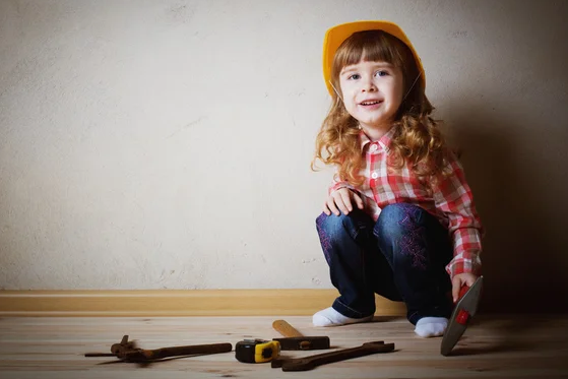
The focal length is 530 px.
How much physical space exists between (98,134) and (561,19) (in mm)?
1384

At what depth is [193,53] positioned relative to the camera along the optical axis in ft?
5.15

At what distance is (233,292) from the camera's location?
156cm

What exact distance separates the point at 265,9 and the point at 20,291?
1.10 metres

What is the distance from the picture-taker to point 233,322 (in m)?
1.43

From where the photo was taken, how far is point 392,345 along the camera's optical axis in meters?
1.09

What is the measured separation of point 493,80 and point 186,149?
92 centimetres

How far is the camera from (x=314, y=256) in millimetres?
1579

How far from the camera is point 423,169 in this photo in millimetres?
1313

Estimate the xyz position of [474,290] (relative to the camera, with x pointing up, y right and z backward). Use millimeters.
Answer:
(-191, 361, -1012)

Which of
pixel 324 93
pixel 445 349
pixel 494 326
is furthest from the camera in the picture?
pixel 324 93

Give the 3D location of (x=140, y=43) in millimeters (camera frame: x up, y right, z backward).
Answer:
(432, -423, -1571)

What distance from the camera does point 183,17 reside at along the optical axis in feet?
5.13

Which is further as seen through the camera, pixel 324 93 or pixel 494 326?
pixel 324 93

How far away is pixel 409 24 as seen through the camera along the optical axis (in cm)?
153

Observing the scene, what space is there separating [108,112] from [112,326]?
2.05ft

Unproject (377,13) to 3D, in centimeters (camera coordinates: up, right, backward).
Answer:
(51, 27, -153)

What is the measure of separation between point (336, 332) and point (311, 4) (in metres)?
0.92

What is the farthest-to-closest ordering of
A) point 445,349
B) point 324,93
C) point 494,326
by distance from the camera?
1. point 324,93
2. point 494,326
3. point 445,349

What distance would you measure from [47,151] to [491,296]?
4.50 ft

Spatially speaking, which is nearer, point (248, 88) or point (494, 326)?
point (494, 326)

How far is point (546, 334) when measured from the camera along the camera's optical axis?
1226mm

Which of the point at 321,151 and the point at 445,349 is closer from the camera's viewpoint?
the point at 445,349
